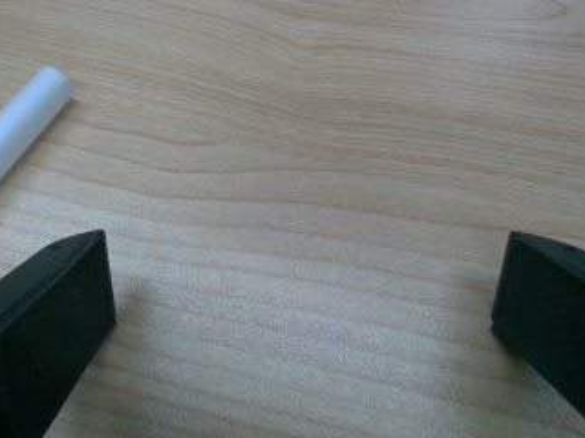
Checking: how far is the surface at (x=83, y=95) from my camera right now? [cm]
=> Roughly 12.8 cm.
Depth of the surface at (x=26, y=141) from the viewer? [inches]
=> Around 4.4 in.
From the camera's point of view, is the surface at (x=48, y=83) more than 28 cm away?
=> No
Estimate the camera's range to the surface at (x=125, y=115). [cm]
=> Roughly 12.5 cm from the viewpoint.
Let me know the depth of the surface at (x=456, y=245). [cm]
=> It's roughly 11.2 cm from the lens.
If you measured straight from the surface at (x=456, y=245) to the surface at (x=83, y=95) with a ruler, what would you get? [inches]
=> Around 4.9 in, point to point.
